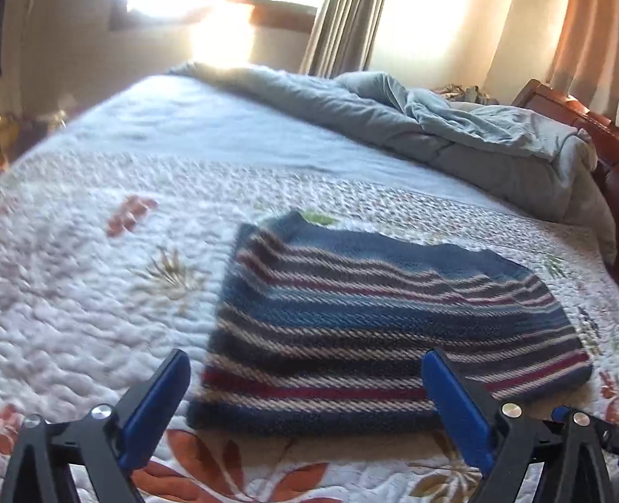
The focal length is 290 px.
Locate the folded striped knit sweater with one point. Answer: [381, 324]
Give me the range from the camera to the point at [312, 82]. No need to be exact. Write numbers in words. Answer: Forty inches.
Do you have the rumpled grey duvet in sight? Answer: Yep.
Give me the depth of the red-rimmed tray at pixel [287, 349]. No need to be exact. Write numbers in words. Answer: Not found.
